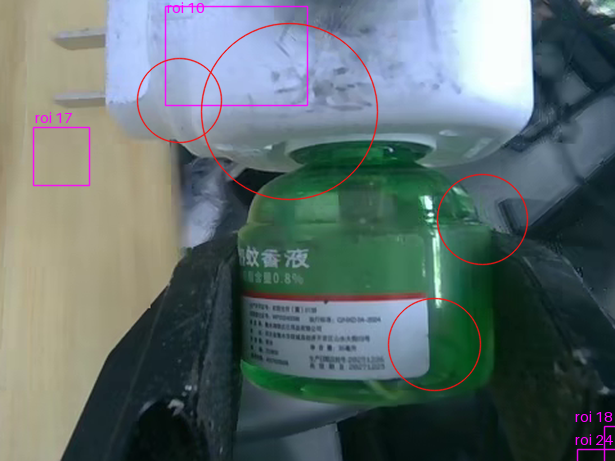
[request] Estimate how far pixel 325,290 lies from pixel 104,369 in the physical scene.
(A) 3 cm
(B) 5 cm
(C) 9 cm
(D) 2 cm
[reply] A
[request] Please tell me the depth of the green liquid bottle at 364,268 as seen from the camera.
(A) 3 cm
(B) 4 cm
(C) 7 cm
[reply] C
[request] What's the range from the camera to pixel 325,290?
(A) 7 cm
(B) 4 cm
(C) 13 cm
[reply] A
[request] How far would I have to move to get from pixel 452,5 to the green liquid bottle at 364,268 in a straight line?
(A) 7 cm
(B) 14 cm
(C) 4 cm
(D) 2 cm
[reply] C
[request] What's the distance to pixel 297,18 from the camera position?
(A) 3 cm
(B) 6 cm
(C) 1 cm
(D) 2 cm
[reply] B
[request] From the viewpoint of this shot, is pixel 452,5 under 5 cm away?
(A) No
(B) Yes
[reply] A
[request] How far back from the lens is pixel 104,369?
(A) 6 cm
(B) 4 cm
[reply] A
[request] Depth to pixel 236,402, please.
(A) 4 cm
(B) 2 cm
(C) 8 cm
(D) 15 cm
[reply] C
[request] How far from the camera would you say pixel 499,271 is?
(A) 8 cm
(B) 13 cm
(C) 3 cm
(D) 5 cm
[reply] A
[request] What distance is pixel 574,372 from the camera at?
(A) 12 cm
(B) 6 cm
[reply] B
